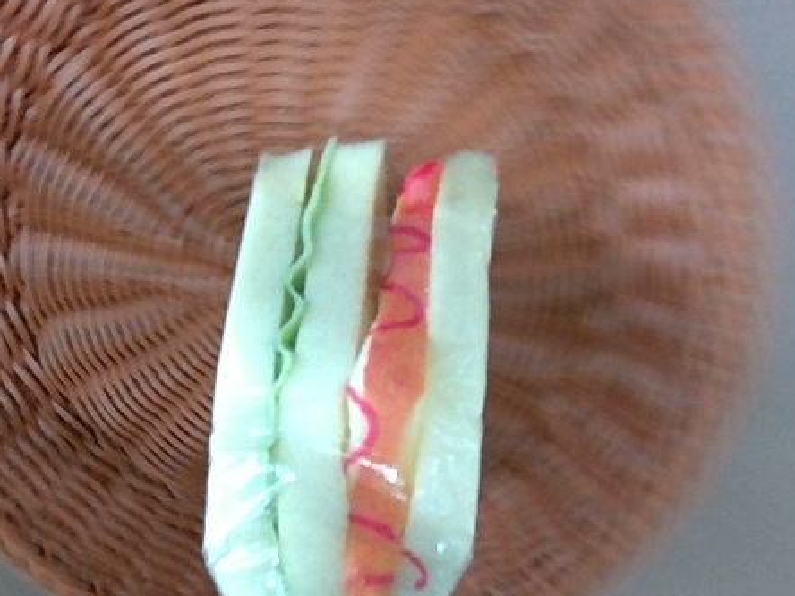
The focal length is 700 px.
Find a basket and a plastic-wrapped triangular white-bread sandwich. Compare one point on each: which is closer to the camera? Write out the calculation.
Basket: at (56, 99), depth ≈ 24.1 cm
Plastic-wrapped triangular white-bread sandwich: at (346, 400), depth ≈ 11.3 cm
Compare the depths: 11.3 < 24.1
Answer: plastic-wrapped triangular white-bread sandwich
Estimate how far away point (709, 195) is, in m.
0.20
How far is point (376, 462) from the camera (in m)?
0.11
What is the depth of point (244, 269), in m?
0.12
